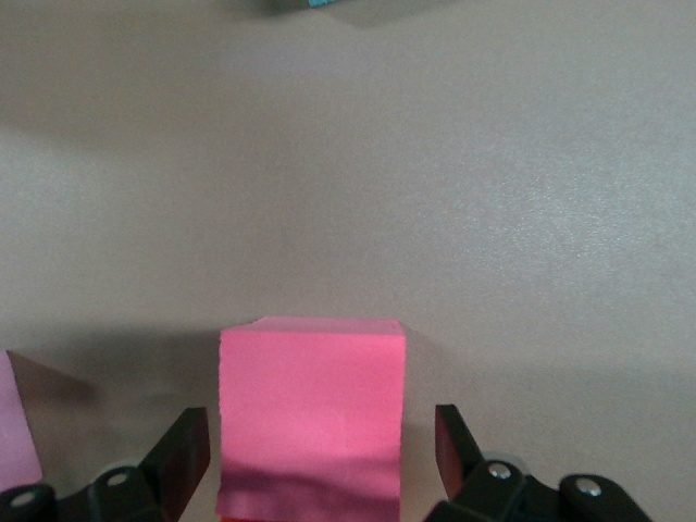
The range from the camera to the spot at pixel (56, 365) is 0.198 m.
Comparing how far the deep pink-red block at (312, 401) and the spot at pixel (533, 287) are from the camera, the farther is the spot at pixel (533, 287).
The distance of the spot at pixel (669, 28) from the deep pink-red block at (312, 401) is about 0.225 m.
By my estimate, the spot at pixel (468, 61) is 0.195 m from the camera.
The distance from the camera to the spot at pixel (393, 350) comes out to 0.131 m.
